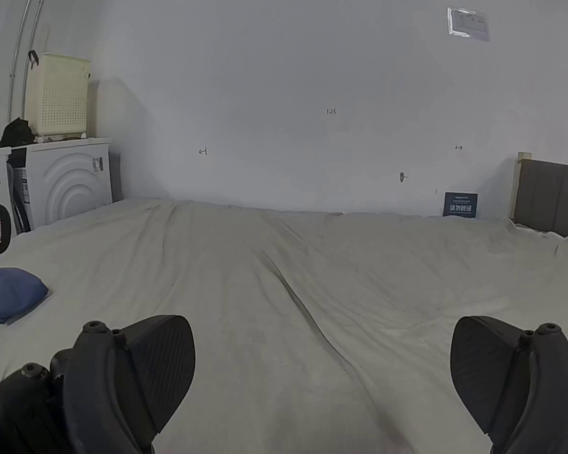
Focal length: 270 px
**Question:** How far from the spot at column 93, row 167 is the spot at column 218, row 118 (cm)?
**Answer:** ~75 cm

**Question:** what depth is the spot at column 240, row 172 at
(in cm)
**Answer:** ~129 cm

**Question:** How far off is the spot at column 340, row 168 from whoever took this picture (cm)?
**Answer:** ~117 cm

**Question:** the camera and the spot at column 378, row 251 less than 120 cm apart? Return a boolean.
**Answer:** true

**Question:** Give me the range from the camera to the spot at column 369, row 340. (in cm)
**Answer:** ~41 cm

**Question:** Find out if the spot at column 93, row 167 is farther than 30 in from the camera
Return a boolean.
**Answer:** true

